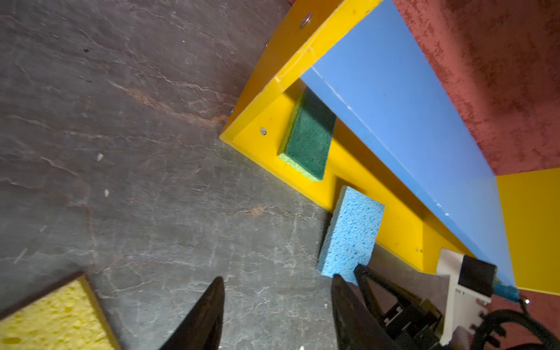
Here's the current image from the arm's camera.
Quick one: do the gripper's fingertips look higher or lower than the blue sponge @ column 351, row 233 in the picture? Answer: The gripper's fingertips are lower in the picture.
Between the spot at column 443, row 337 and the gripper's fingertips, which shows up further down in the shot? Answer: In the shot, the spot at column 443, row 337 appears further down.
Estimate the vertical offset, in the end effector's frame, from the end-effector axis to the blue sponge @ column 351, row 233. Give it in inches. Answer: The gripper's vertical error to the blue sponge @ column 351, row 233, expressed in its own frame, is 4.4 inches down.
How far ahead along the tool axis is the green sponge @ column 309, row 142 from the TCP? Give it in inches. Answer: Around 7.9 inches to go.
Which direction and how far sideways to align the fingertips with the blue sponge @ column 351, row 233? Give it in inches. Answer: 4.3 inches right to line up with the blue sponge @ column 351, row 233.
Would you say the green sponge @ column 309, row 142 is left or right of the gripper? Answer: Right, that's it.
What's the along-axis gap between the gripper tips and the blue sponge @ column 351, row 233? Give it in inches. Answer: About 6.1 inches along the axis.
